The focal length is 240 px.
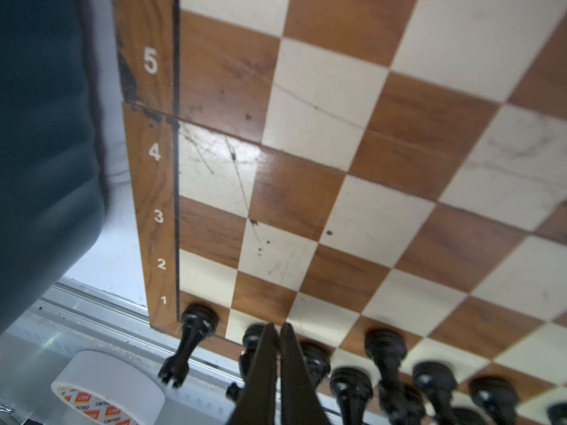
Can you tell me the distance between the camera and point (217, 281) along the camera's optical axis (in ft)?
0.337

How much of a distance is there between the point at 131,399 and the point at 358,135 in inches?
10.19

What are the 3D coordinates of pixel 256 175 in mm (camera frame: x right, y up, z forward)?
(-9, 11, 73)

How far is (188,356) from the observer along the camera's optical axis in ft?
0.338

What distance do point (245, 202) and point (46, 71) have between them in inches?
2.51

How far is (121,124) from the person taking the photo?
9.1 cm

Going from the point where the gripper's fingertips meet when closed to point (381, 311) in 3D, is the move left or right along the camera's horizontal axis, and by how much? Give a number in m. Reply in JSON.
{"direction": "right", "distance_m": 0.041}

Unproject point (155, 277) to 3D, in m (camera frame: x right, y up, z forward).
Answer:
(-0.060, -0.028, 0.110)

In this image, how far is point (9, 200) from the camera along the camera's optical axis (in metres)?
0.062

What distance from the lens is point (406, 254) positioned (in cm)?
7.7

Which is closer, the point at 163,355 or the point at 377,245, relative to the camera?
the point at 377,245

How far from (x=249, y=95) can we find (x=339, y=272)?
6.2 centimetres

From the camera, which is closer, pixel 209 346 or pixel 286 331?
pixel 286 331

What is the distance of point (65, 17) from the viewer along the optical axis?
0.203 feet

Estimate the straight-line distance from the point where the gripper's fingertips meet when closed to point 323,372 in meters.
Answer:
0.032

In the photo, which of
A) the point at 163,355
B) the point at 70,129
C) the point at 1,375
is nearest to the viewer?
the point at 70,129

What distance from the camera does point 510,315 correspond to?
0.081m

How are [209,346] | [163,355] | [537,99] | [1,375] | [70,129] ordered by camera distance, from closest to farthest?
[537,99] → [70,129] → [209,346] → [163,355] → [1,375]

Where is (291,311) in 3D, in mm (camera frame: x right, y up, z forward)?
(3, -39, 103)

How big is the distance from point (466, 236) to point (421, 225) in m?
0.013

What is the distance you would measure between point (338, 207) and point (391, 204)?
1.5 centimetres

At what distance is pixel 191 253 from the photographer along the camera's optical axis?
9.7cm

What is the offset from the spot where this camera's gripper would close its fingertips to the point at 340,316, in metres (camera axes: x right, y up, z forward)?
(0.027, 0.007, 0.002)

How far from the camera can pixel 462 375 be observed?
102 mm

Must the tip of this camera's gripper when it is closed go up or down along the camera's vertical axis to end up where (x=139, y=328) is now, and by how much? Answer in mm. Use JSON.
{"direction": "down", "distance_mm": 35}

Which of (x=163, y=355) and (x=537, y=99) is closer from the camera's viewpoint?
(x=537, y=99)

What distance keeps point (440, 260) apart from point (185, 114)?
0.287 feet
